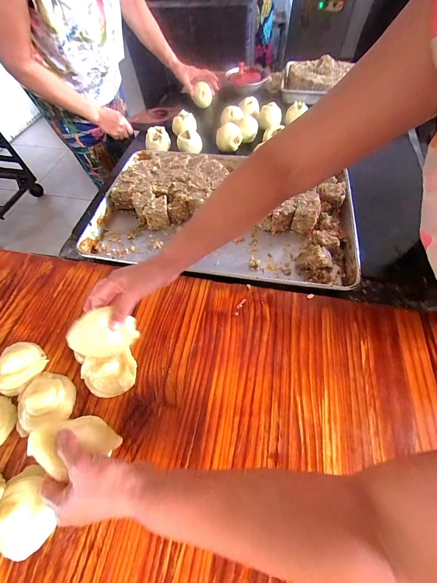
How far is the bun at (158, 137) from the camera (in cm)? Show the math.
Edges: (158, 125), (158, 152)
Real size ≈ 8.3 cm
Size in the image = 152 - 125 = 27 px
Focal length ≈ 240 px
Depth = focal length × real size / size in the image = 240 × 8.3 / 27 = 73.8 cm
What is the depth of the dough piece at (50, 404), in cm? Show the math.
Edges: (67, 376), (21, 436)
Real size ≈ 11.4 cm
Size in the image = √((67 - 21)² + (436 - 376)²) = 76 px
Depth = focal length × real size / size in the image = 240 × 11.4 / 76 = 36.0 cm
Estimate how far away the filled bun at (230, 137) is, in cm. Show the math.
Edges: (229, 121), (229, 153)
Real size ≈ 9.9 cm
Size in the image = 153 - 121 = 32 px
Depth = focal length × real size / size in the image = 240 × 9.9 / 32 = 74.2 cm
